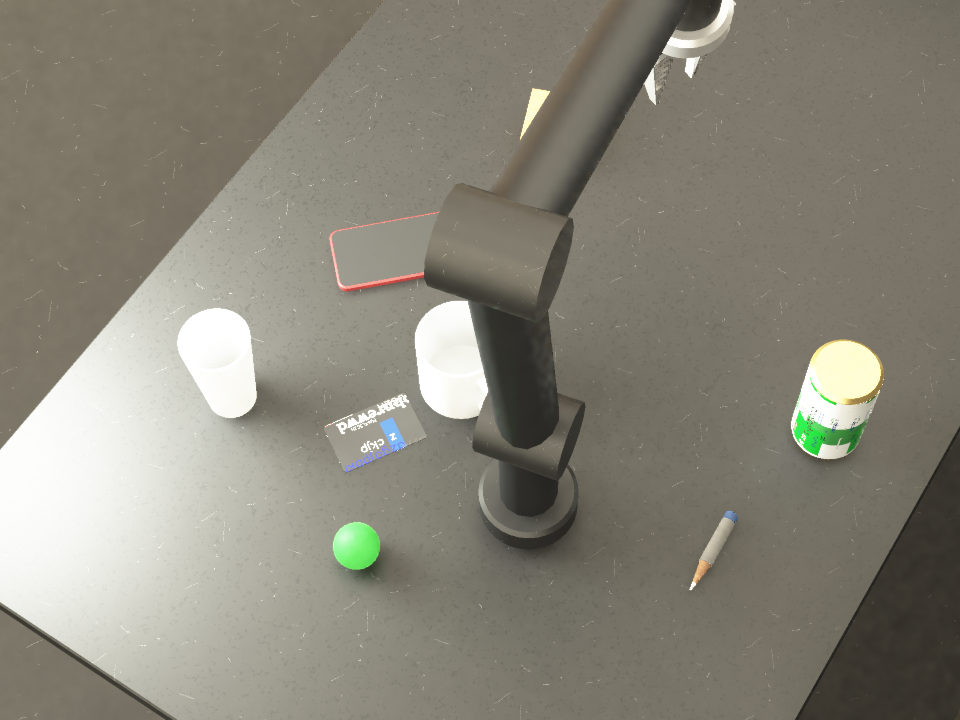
**Question:** Quick one: depth of the mug at (450, 355)?
Options: 1.63 m | 3.00 m
**Answer:** 1.63 m

**Question:** How much farther than the can at (837, 398) is the spot at (80, 701) from the camera?
Options: 0.87 m | 1.49 m | 0.51 m | 0.30 m
**Answer:** 0.87 m

**Question:** Work out how far the ball at (356, 546) is from the camera's viewpoint.
Options: 0.73 m | 1.49 m | 3.07 m
**Answer:** 1.49 m

